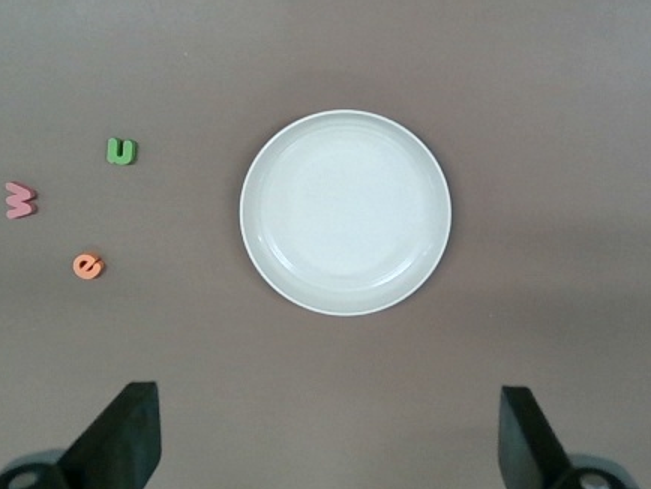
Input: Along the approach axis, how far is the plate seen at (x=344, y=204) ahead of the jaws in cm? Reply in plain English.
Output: Projected onto the approach axis, the distance from the fingertips to the plate seen at (x=344, y=204) comes to 40.3 centimeters.
